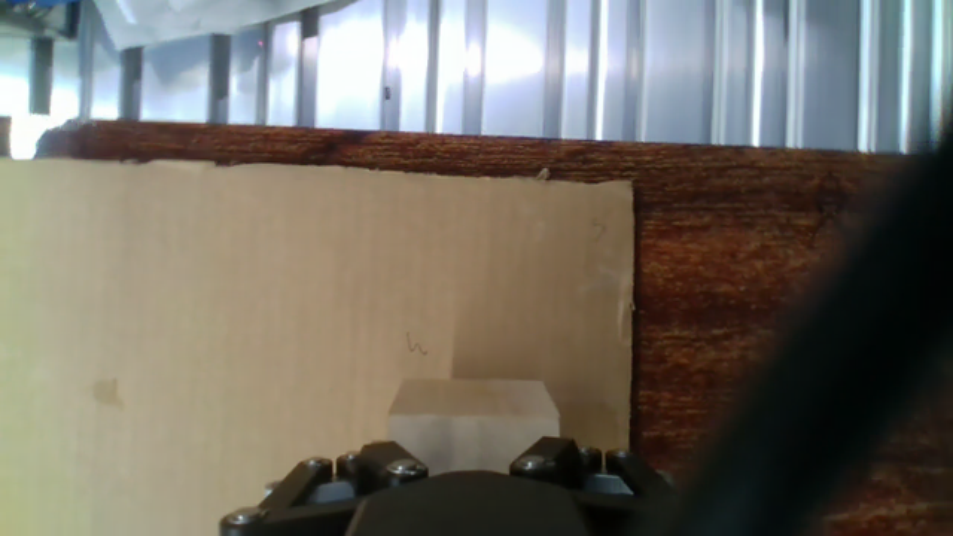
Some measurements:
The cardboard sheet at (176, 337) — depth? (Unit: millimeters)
304
